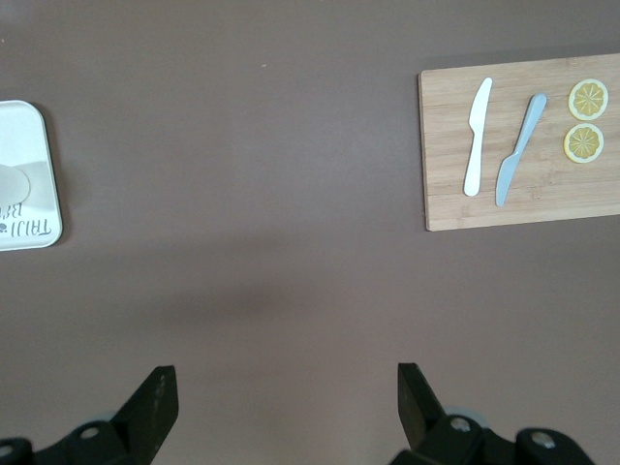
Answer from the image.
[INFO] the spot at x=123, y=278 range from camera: 59.4 centimetres
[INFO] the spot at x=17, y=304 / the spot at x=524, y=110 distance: 84.6 centimetres
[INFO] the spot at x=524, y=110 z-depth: 55.4 centimetres
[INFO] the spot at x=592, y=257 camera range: 59.4 centimetres
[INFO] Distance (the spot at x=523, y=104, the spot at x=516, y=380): 44.2 centimetres
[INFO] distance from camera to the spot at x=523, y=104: 55.3 centimetres
